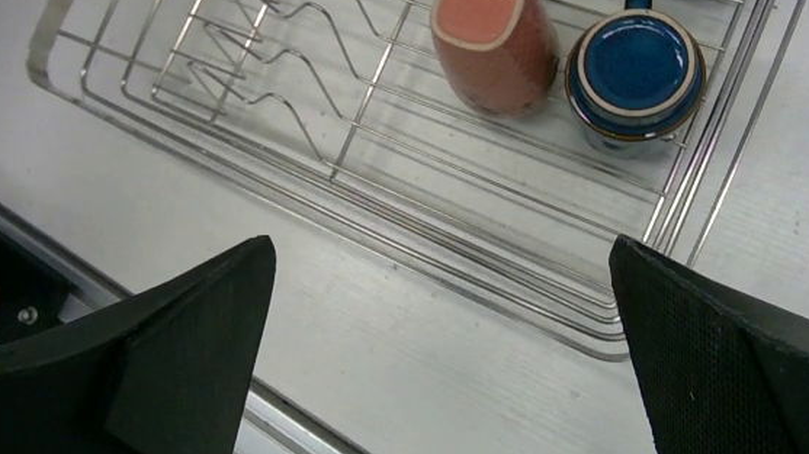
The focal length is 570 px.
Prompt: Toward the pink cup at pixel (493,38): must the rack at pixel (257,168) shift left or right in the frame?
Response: right

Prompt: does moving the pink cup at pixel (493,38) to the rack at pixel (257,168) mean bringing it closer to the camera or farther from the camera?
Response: farther

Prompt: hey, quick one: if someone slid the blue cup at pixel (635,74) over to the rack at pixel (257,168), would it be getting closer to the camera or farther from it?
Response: farther

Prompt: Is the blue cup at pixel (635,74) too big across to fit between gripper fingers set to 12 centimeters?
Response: nope

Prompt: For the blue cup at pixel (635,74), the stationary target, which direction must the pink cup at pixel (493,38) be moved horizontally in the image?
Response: right

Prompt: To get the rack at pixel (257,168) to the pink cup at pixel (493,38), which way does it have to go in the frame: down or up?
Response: up

